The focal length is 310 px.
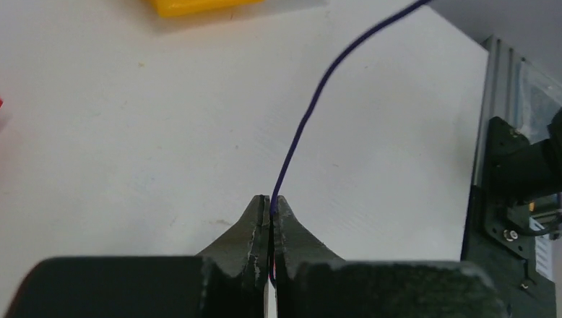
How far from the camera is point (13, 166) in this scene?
0.695 feet

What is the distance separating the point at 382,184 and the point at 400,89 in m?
0.146

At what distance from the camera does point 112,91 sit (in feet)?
0.853

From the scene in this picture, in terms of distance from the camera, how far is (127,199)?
231mm

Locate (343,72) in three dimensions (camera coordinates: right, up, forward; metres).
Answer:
(0.074, 0.103, 0.377)

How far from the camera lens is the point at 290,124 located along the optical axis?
317 mm

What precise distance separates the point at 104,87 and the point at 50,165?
7.7 cm

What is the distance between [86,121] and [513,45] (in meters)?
0.695

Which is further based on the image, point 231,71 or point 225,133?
point 231,71

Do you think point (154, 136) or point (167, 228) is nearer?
point (167, 228)

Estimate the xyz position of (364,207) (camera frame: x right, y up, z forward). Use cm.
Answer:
(8.2, -4.8, 31.0)

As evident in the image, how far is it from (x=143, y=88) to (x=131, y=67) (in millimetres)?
23

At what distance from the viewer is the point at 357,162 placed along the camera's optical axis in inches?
12.97

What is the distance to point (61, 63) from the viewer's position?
25.4 cm

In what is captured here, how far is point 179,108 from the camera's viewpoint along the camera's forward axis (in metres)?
0.277

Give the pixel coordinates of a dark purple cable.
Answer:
(301,126)

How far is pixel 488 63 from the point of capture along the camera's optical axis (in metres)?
0.526

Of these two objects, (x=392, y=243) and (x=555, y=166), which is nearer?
(x=392, y=243)
